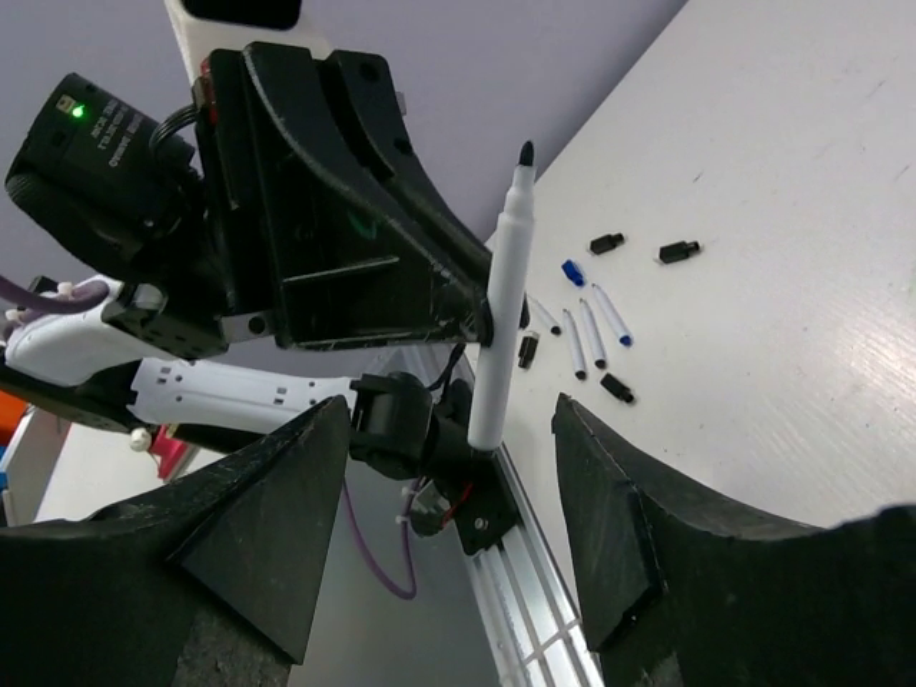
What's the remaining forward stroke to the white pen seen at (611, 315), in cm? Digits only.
27.7
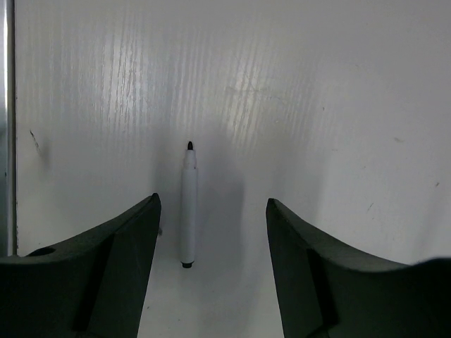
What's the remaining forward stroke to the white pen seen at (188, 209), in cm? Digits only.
1.8
